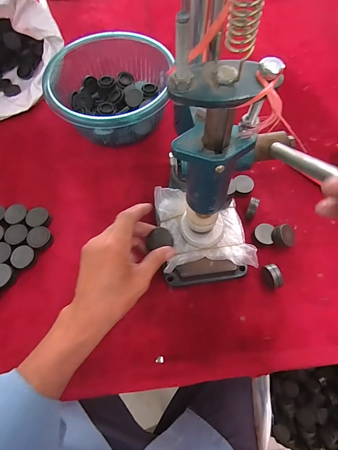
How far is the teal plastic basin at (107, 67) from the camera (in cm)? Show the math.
Edges: (42, 89), (167, 90)
Actual size ≈ 22.0 cm
Size in pixels = √((167 - 42)² + (90 - 89)²) = 125 px
Focal length ≈ 280 px
Depth = focal length · actual size / size in pixels = 280 · 22.0 / 125 = 49.3 cm
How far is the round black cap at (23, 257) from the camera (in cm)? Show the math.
Edges: (10, 257), (34, 257)
Actual size ≈ 3.5 cm
Size in pixels = 34 - 10 = 24 px
Depth = focal length · actual size / size in pixels = 280 · 3.5 / 24 = 40.8 cm
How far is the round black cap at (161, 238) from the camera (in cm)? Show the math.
Edges: (145, 239), (173, 239)
Actual size ≈ 3.6 cm
Size in pixels = 173 - 145 = 28 px
Depth = focal length · actual size / size in pixels = 280 · 3.6 / 28 = 36.0 cm
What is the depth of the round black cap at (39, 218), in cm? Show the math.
Edges: (25, 218), (50, 218)
Actual size ≈ 3.9 cm
Size in pixels = 50 - 25 = 25 px
Depth = focal length · actual size / size in pixels = 280 · 3.9 / 25 = 43.7 cm
